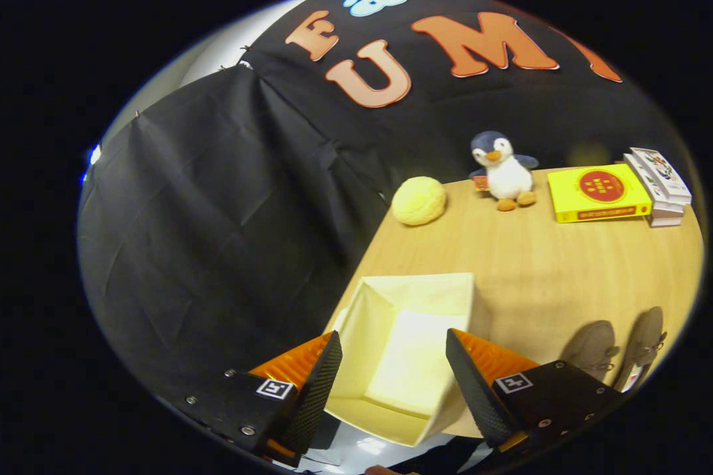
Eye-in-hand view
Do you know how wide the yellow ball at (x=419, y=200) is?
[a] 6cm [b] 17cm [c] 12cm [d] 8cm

[b]

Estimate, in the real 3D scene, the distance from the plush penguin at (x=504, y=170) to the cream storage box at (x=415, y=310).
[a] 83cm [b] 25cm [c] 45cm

[c]

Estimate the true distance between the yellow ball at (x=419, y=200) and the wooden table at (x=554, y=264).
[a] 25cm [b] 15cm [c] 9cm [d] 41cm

[d]

